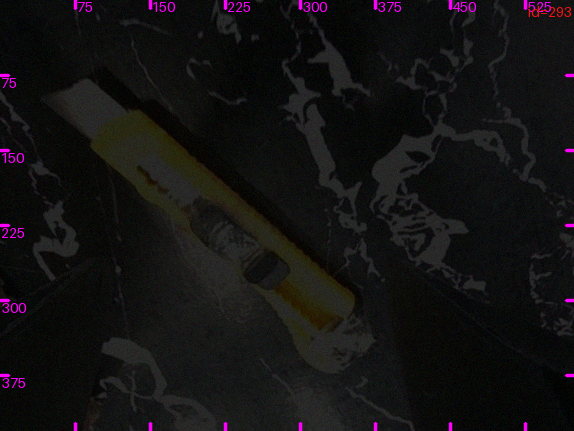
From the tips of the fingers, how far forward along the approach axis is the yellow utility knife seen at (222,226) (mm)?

29 mm forward.

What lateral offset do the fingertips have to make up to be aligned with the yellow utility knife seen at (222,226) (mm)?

8 mm left, more or less.

